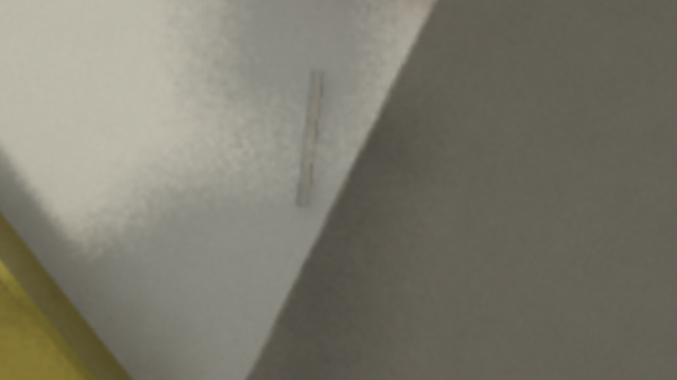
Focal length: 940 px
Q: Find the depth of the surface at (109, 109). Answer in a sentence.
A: Measured from the camera, the surface at (109, 109) is 24.8 cm away.
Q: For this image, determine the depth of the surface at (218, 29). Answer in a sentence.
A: The surface at (218, 29) is at a depth of 25.4 cm.
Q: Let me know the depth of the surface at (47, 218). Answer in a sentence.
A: The surface at (47, 218) sits 24.6 cm from the camera.
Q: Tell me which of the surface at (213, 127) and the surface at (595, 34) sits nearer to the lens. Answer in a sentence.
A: The surface at (213, 127) and the surface at (595, 34) differ in depth, and the closer of them is the surface at (213, 127).
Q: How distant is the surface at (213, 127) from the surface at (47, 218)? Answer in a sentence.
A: The Euclidean distance from the surface at (47, 218) to the surface at (213, 127) measures 5.1 cm.
